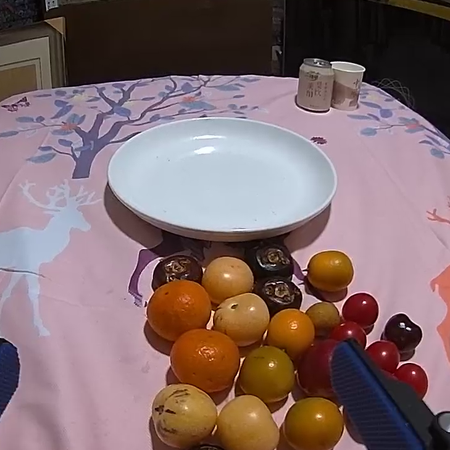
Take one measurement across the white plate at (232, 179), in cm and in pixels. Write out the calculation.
True size ≈ 25.4 cm
Edges: (108, 179), (336, 179)
Apparent size = 336 - 108 = 228 px
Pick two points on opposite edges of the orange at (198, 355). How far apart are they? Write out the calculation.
True size ≈ 4.5 cm
Edges: (172, 345), (236, 371)
Apparent size = √((236 - 172)² + (371 - 345)²) = 69 px
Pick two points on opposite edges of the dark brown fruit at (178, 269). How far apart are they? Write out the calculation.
True size ≈ 4.0 cm
Edges: (153, 273), (201, 266)
Apparent size = √((201 - 153)² + (273 - 266)²) = 49 px
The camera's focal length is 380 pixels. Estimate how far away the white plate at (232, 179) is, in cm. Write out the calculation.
Distance from the camera = focal length × true size / apparent size = 380 × 25.4 / 228 = 42.3 cm
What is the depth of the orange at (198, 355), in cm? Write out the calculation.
Distance from the camera = focal length × true size / apparent size = 380 × 4.5 / 69 = 24.8 cm
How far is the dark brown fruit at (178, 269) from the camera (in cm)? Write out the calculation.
Distance from the camera = focal length × true size / apparent size = 380 × 4.0 / 49 = 31.0 cm
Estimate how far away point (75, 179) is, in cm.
46.7
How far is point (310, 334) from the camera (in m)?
0.25
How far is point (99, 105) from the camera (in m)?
0.68
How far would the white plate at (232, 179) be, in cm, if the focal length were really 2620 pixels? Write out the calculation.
Distance from the camera = focal length × true size / apparent size = 2620 × 25.4 / 228 = 291.9 cm
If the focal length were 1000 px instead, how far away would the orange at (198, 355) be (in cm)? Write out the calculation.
Distance from the camera = focal length × true size / apparent size = 1000 × 4.5 / 69 = 65.2 cm
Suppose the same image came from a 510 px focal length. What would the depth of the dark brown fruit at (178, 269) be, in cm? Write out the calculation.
Distance from the camera = focal length × true size / apparent size = 510 × 4.0 / 49 = 41.6 cm
